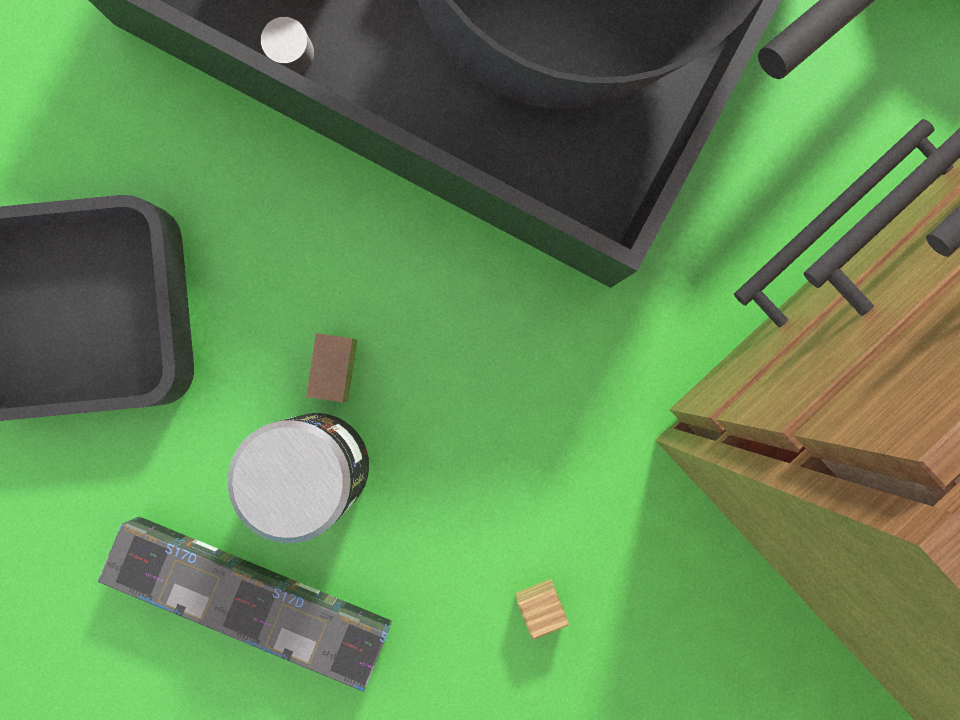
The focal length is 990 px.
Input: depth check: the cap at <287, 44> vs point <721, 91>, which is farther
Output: The cap at <287, 44>, it's more distant.
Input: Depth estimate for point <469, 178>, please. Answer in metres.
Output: 0.583m.
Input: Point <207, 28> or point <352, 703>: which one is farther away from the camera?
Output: Looks like point <352, 703>.
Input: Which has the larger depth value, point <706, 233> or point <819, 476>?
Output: That's point <706, 233>.
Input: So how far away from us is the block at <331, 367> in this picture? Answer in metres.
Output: That's 0.673m.
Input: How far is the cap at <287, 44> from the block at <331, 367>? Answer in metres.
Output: About 0.222m, straight-line.
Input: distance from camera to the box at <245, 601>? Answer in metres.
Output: Approximately 0.664m.
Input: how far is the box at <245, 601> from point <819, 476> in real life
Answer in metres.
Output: It comes to 0.418m.
